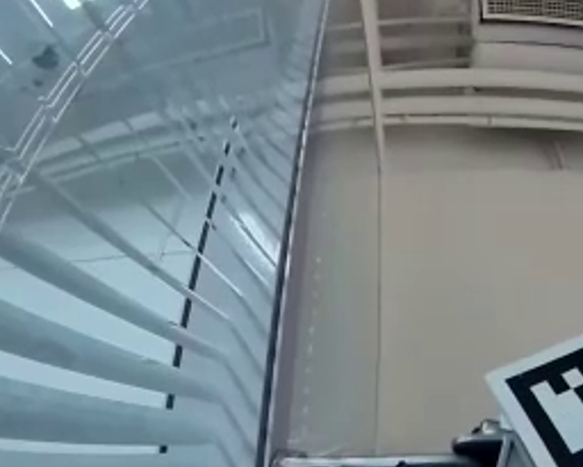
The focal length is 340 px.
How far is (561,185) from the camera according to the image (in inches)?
70.14

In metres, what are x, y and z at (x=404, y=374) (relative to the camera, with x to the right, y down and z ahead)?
(0.512, 0.637, 1.417)

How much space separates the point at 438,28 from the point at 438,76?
0.53 metres

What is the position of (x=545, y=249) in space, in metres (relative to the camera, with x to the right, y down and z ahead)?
(1.370, 0.047, 1.586)

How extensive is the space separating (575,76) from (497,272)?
46.26 inches

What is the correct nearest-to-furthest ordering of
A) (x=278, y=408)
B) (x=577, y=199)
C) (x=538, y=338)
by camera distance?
1. (x=278, y=408)
2. (x=538, y=338)
3. (x=577, y=199)

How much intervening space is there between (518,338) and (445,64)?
5.569 feet

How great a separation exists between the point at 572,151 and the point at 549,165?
0.27m

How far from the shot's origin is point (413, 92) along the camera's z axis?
1792 mm

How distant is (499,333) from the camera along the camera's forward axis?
1.41 metres

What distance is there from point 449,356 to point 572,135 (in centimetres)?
188.9

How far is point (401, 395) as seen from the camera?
1.37m

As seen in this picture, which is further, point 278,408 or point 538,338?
point 538,338

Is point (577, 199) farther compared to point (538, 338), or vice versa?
point (577, 199)

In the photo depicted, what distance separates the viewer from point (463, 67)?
6.440 feet

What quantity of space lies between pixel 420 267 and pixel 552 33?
146.2 centimetres

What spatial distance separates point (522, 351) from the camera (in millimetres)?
1342

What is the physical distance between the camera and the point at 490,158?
78.95 inches

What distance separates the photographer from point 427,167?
206.2cm

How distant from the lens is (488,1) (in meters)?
1.40

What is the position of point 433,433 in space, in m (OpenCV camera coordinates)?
(0.616, 0.861, 1.251)

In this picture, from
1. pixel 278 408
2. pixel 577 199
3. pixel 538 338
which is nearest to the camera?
pixel 278 408

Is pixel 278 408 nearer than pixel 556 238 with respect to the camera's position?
Yes
